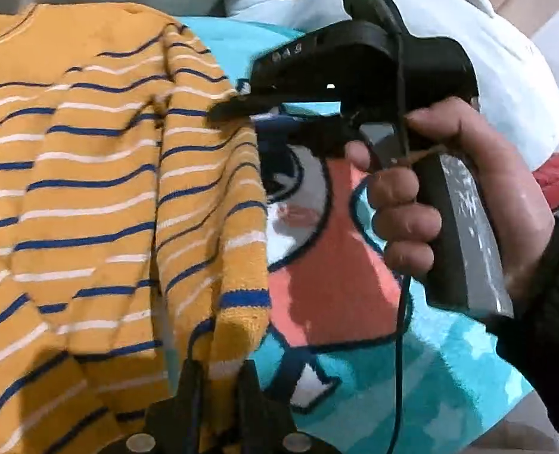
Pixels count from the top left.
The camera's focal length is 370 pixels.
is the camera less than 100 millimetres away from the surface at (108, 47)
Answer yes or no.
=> No
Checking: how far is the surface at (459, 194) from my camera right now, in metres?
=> 0.167 metres, roughly.
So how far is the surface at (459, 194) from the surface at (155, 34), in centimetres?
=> It's about 28.3 centimetres.
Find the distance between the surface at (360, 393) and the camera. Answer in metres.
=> Looks like 0.267 metres.
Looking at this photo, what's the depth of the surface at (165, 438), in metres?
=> I'd estimate 0.073 metres.
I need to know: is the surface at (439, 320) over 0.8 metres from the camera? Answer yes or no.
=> No
